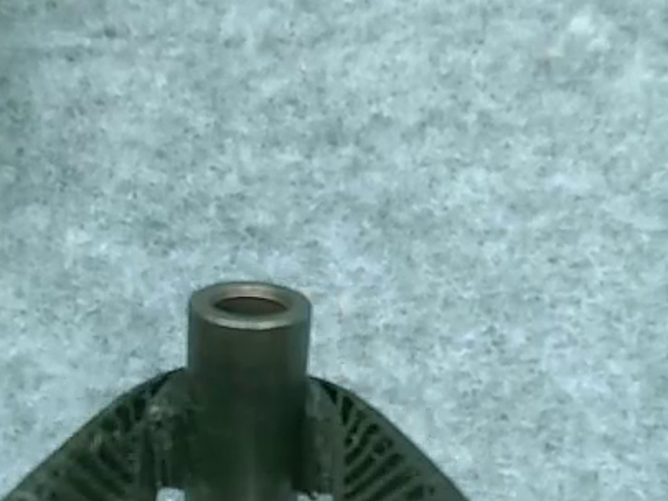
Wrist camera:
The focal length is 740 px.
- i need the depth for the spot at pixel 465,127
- around 0.147 m
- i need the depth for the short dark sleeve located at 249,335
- around 0.105 m
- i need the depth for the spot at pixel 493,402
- around 0.144 m
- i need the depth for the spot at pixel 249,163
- around 0.148 m
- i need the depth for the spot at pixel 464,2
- around 0.148 m
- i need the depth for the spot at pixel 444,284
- around 0.145 m
